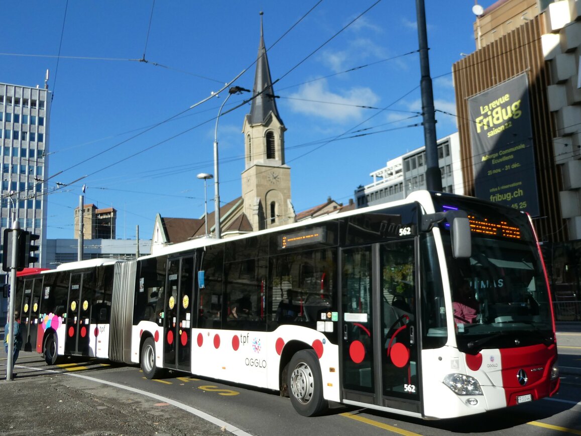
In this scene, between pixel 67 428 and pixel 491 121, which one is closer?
pixel 67 428

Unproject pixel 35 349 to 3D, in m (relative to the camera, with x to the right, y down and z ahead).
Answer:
(-7.55, 3.90, 17.49)

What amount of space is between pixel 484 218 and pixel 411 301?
148cm

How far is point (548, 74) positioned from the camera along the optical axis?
124 feet

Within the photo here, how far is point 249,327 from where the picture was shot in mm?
10035

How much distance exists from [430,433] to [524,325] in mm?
1719

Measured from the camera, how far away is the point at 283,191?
71.8 metres

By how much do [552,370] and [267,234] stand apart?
4.74 m

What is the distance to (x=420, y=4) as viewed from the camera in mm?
12160

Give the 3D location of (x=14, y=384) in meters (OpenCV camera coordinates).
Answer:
(-5.67, 3.41, 12.10)

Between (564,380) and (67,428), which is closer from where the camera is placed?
(67,428)

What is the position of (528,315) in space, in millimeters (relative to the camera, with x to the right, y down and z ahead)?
(2894, 1190, 7154)

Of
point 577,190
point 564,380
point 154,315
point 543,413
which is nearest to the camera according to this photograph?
point 543,413

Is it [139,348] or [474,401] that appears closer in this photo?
[474,401]

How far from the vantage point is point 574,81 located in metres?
36.0

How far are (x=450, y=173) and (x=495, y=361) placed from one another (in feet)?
230

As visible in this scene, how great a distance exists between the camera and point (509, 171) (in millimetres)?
39899

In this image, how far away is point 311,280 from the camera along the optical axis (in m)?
8.63

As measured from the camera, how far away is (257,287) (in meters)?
9.89

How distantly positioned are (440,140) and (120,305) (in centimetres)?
6541

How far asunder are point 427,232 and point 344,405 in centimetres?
303

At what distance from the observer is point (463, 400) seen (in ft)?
21.0

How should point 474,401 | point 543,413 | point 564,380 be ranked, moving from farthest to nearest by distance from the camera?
point 564,380
point 543,413
point 474,401
